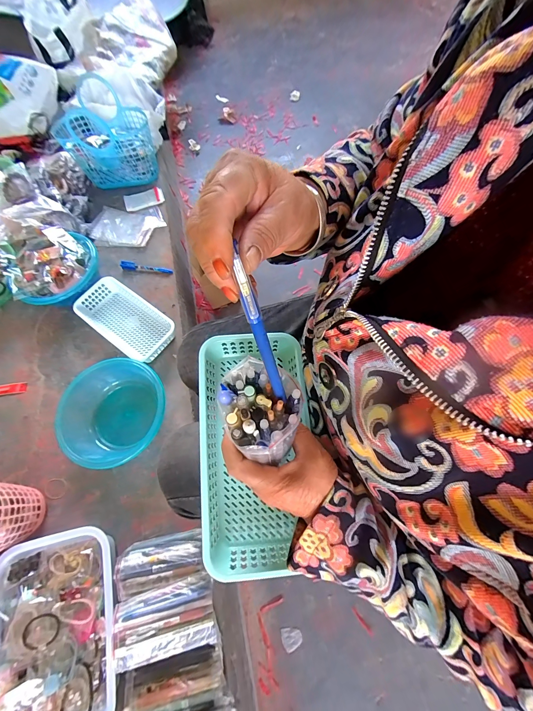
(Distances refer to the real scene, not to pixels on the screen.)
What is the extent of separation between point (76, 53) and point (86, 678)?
2.142 m

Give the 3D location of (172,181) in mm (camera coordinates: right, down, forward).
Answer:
(-365, -672, 1080)

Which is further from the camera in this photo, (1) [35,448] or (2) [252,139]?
(2) [252,139]

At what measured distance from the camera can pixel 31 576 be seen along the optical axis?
0.495 metres

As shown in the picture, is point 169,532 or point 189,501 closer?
point 189,501

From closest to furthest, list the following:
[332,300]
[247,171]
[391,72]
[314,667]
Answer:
[247,171] < [332,300] < [314,667] < [391,72]

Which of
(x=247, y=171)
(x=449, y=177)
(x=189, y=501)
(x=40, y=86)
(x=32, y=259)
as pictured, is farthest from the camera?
(x=40, y=86)

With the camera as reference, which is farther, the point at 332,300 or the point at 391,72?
the point at 391,72

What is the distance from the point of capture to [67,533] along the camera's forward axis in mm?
514

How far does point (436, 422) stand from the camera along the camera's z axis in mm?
157

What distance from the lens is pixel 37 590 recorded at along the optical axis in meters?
0.485

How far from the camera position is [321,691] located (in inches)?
23.51

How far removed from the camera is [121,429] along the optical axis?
0.639 metres

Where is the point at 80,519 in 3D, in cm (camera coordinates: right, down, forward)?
(-38.2, 33.7, 57.5)

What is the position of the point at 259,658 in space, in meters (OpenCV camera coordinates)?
(-0.016, 0.676, 0.622)

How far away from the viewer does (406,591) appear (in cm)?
22.7

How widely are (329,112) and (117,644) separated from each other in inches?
73.14

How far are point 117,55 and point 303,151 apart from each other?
898mm

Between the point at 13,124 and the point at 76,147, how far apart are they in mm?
656

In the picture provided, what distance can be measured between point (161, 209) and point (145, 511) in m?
0.865

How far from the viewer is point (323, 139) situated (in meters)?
1.240

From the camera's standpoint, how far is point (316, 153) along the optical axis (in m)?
1.236

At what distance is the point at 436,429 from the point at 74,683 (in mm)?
671
